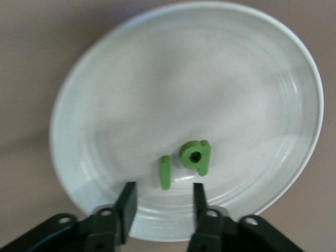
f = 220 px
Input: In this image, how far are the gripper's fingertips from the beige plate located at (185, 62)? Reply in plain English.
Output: It's 9.7 cm.
